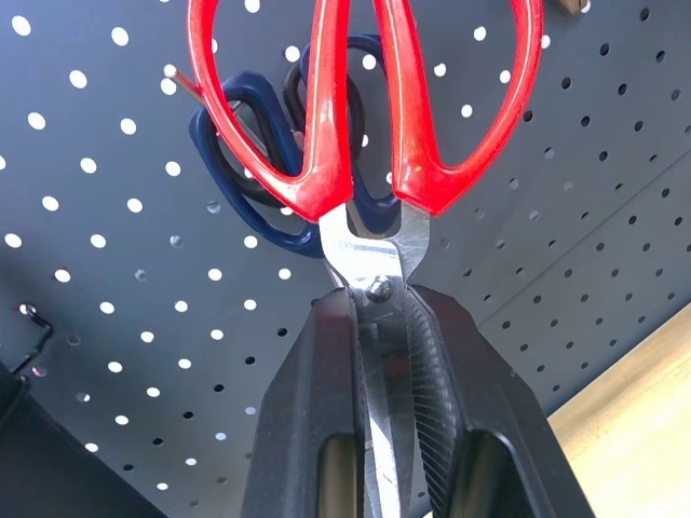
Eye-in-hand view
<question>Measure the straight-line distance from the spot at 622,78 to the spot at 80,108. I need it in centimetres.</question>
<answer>25</answer>
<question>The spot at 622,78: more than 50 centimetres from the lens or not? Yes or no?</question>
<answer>No</answer>
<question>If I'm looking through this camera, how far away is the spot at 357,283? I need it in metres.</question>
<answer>0.10</answer>
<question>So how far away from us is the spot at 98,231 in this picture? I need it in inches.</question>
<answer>7</answer>
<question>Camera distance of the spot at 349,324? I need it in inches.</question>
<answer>3</answer>
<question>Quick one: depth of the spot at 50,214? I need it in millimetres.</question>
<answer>175</answer>
